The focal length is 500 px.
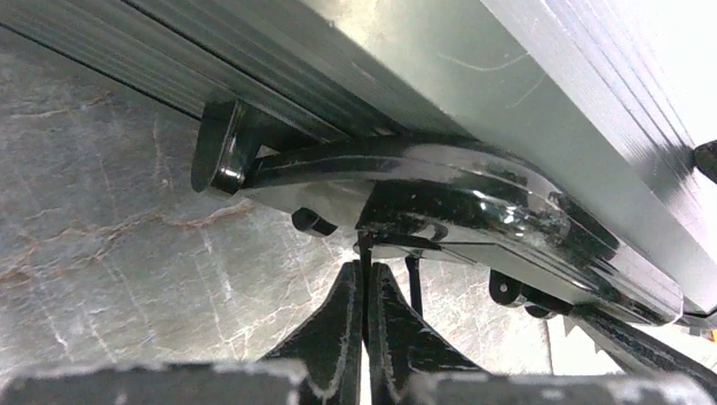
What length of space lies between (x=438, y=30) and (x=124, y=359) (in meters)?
0.118

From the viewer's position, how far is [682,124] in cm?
14.9

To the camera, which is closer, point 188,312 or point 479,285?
point 188,312

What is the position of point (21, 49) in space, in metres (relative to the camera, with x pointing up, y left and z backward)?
(0.035, 0.077, -0.116)

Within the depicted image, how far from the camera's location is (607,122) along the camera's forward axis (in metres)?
0.098

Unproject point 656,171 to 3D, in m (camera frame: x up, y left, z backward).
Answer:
(0.008, -0.074, -0.120)

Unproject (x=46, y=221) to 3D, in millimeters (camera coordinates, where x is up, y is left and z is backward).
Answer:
(-5, 75, -120)

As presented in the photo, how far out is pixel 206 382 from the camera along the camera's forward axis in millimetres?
33

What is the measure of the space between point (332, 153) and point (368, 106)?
0.012 metres

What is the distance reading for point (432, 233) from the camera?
0.098 meters

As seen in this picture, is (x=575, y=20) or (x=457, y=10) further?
(x=575, y=20)

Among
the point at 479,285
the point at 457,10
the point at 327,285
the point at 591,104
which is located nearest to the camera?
the point at 457,10

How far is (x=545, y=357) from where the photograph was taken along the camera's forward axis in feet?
0.951

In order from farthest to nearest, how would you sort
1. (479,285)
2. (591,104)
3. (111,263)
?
(479,285) > (111,263) > (591,104)

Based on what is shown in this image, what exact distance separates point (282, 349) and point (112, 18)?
6.1 cm

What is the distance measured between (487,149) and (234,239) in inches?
3.73

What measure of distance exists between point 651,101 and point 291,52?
0.105 meters

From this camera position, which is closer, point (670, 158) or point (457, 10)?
point (457, 10)

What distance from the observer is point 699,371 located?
0.112 meters

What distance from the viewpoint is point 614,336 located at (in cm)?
12.6

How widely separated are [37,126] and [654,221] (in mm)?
152

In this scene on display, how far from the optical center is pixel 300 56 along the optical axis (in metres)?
0.073

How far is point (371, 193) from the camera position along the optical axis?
9.2 centimetres
